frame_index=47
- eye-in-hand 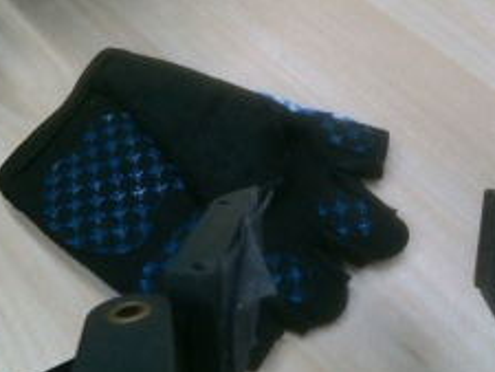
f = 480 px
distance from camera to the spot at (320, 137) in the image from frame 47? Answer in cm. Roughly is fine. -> 16 cm.
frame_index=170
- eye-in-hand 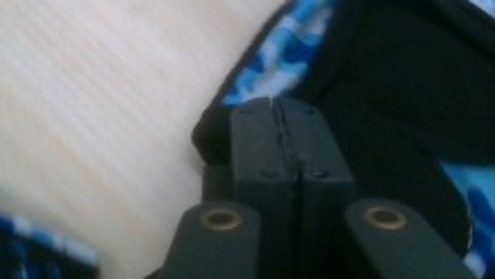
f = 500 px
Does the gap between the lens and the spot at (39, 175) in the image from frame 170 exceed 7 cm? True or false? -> True
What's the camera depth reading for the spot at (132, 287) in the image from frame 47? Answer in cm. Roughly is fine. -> The spot at (132, 287) in the image from frame 47 sits about 15 cm away.
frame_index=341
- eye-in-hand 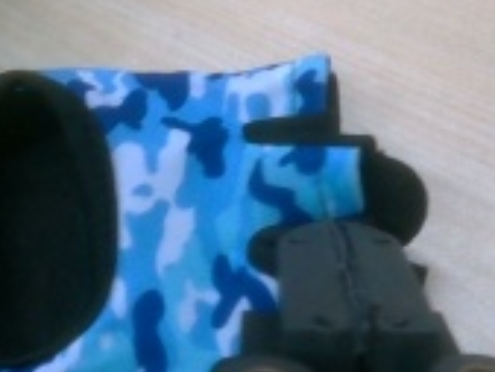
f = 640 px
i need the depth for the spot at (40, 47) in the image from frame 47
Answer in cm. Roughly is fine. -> I'd estimate 22 cm.
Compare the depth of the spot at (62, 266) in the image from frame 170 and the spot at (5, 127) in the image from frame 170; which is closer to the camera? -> The spot at (62, 266) in the image from frame 170.
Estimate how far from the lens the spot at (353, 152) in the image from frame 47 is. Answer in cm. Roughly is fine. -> About 16 cm.
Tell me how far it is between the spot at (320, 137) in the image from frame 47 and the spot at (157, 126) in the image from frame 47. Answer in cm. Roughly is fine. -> Straight line: 6 cm.
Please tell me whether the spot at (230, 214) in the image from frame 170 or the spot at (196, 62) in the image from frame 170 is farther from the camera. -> That would be the spot at (196, 62) in the image from frame 170.
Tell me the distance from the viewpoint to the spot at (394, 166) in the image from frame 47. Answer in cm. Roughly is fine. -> 16 cm or so.
